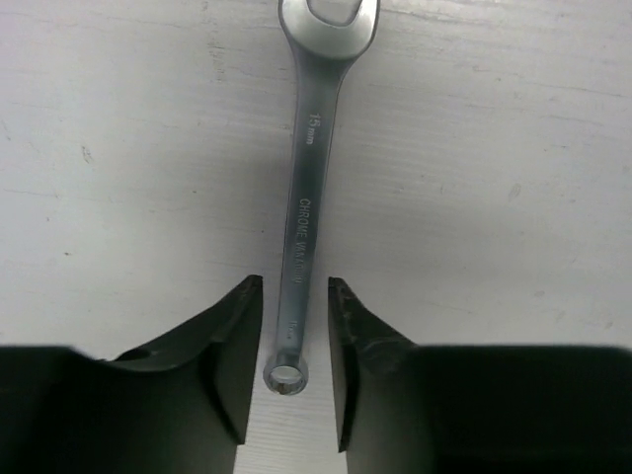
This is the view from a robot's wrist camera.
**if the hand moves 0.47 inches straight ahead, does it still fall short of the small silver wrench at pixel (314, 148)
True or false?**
true

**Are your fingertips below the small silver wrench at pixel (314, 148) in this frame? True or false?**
true

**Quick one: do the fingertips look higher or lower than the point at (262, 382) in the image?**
higher

